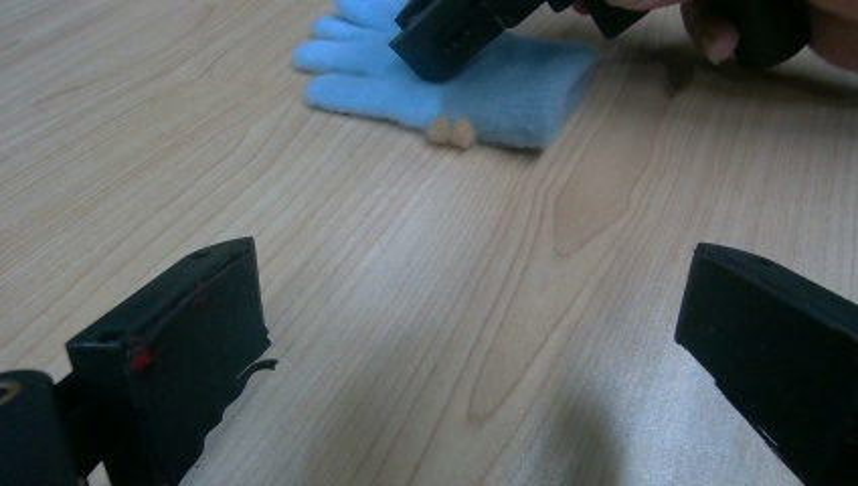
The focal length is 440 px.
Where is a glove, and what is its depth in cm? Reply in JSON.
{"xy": [508, 102], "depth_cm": 15.9}
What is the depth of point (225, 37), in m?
0.220
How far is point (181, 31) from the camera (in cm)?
22.4
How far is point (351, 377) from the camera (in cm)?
11.8
